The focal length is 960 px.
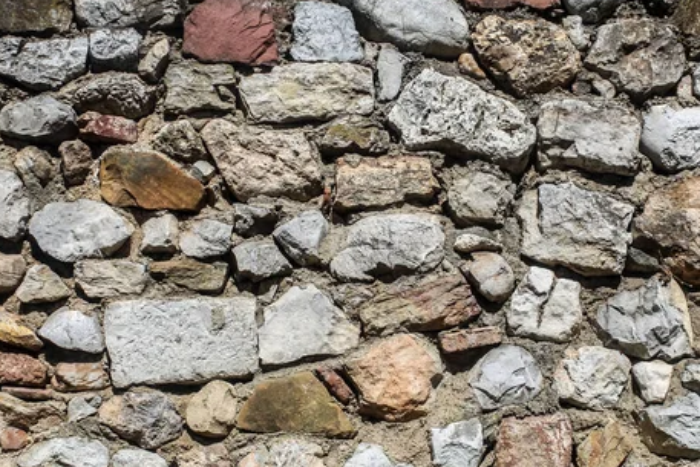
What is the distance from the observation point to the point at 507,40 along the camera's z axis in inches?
91.4

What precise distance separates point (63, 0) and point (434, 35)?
0.88 meters

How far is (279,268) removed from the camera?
221 cm

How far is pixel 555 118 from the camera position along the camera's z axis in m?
2.29

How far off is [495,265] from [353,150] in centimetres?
43

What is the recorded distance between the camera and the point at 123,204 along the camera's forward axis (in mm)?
2226

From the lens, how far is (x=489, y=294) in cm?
221

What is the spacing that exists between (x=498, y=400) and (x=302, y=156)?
72 cm

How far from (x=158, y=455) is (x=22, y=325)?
0.42 meters

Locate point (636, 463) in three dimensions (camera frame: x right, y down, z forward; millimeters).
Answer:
(657, 527, 2181)

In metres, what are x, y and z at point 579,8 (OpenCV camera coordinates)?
(0.56, -0.55, 2.35)

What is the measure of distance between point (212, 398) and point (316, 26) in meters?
0.91

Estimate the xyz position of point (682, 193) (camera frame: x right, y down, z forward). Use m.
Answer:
(0.79, -0.10, 2.28)

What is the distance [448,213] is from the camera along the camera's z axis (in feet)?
7.48

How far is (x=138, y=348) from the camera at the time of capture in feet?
7.10

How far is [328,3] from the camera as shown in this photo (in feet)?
7.65

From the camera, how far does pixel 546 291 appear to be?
223 centimetres

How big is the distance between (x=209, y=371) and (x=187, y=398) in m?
0.08
